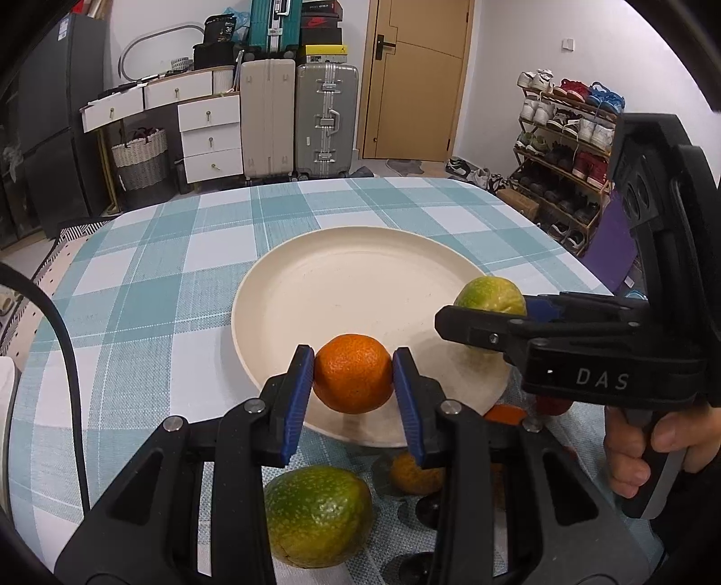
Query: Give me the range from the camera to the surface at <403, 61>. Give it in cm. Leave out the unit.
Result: 163.8
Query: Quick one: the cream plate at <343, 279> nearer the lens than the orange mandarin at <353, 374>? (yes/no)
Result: No.
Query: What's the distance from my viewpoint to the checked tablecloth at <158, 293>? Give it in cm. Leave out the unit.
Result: 20.8
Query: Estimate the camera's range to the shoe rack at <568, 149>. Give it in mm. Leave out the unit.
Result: 1114
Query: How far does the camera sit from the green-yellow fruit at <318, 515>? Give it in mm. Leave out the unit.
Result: 71
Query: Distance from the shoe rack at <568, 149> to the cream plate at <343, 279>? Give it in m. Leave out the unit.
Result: 1.735
